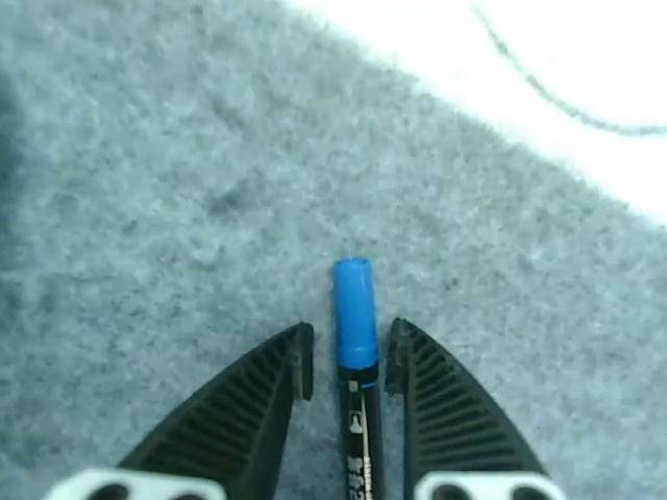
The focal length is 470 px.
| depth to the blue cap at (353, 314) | 11 centimeters |
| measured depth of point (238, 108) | 11 centimeters |
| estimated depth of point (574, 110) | 11 centimeters |
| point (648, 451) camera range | 13 centimeters |
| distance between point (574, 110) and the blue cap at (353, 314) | 7 centimeters |
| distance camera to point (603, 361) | 12 centimeters |
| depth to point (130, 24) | 10 centimeters |
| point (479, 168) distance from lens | 11 centimeters |
